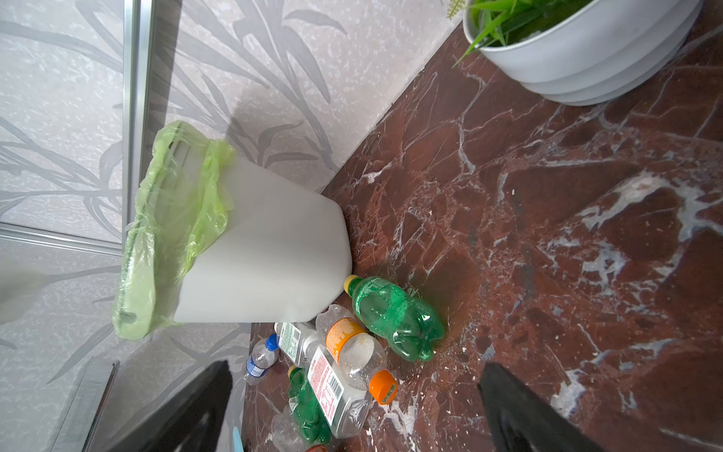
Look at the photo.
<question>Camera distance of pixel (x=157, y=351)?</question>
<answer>75.5 centimetres</answer>
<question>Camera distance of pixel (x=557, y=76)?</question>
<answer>18.4 centimetres</answer>
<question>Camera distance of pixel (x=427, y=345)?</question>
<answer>27.0 centimetres</answer>
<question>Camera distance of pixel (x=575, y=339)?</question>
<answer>19.6 centimetres</answer>
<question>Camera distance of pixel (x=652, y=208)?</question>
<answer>18.0 centimetres</answer>
